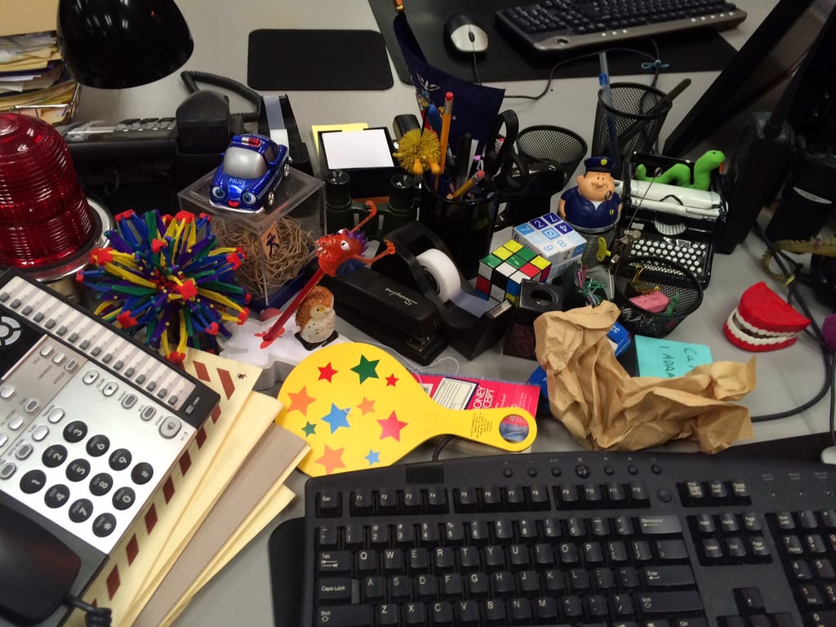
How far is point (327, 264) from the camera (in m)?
0.582
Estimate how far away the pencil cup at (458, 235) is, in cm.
65.7
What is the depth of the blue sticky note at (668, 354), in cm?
62.6
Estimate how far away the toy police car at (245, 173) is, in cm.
58.1
